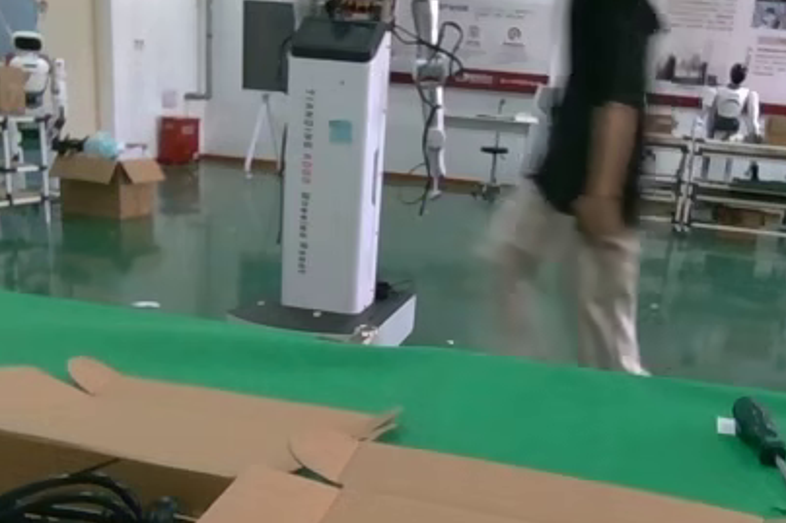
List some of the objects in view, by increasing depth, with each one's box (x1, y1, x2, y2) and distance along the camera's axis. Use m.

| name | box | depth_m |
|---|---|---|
| white robot | [4, 31, 68, 140] | 4.955 |
| brown cardboard box | [53, 154, 163, 220] | 5.183 |
| white robot | [704, 64, 763, 142] | 6.237 |
| red box | [158, 117, 200, 165] | 6.994 |

